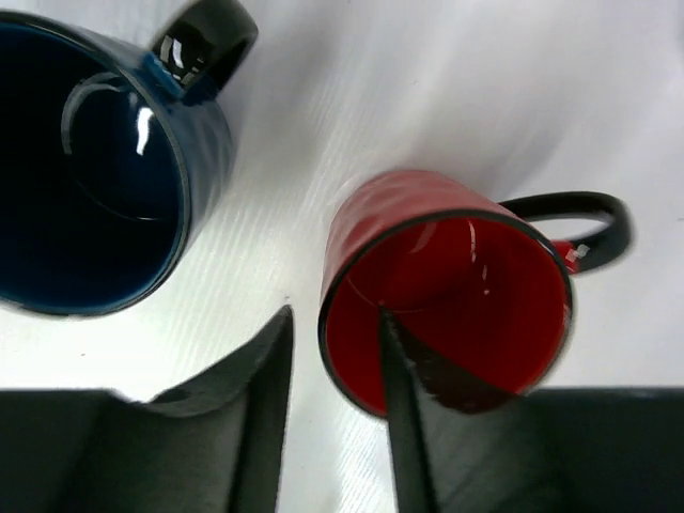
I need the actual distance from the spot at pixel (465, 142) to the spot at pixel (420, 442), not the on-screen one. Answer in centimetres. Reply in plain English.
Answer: The spot at pixel (465, 142) and the spot at pixel (420, 442) sit about 16.6 cm from each other.
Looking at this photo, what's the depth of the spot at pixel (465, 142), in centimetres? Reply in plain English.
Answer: The distance from the camera to the spot at pixel (465, 142) is 20.5 cm.
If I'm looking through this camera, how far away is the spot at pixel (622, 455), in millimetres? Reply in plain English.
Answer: From where the picture was taken, the spot at pixel (622, 455) is about 31 mm away.
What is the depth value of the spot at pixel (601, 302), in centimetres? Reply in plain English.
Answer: Seen from the camera, the spot at pixel (601, 302) lies at a depth of 24.3 cm.
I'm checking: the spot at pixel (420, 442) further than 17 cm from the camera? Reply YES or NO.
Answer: NO
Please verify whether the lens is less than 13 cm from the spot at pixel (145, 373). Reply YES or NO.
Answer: NO
